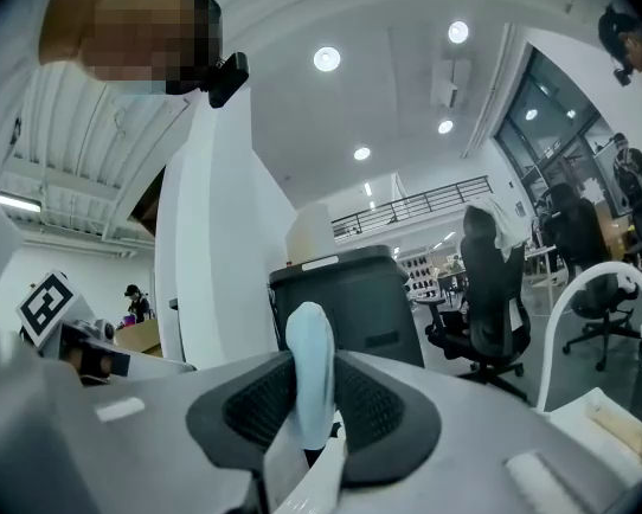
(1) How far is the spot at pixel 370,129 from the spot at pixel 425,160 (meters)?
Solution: 2.48m
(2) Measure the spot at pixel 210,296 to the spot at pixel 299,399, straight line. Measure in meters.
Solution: 0.43m
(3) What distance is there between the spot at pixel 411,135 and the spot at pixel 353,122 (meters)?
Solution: 1.86m
